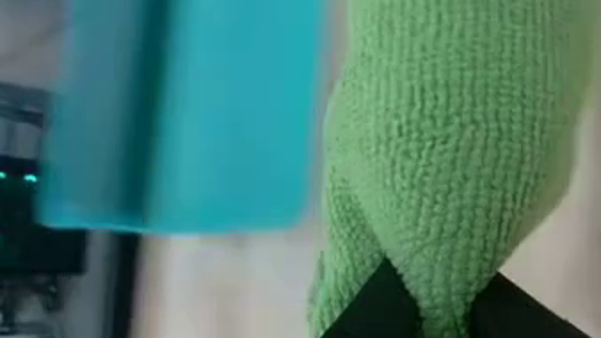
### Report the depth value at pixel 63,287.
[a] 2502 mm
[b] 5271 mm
[a]

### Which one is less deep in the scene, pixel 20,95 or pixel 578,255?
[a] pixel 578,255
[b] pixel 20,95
[a]

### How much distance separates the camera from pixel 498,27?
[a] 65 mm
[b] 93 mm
[b]

